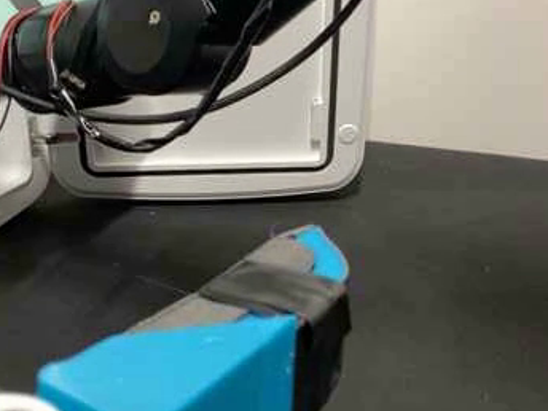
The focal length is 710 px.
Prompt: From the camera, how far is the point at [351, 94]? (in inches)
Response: approx. 21.0 in

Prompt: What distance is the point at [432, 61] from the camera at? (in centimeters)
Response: approx. 67.2 cm

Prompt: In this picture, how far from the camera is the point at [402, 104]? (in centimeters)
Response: approx. 69.5 cm

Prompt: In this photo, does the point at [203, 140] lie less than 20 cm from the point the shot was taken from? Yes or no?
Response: no

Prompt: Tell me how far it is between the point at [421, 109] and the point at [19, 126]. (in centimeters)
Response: approx. 37.7 cm

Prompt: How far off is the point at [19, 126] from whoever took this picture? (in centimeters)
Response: approx. 49.5 cm

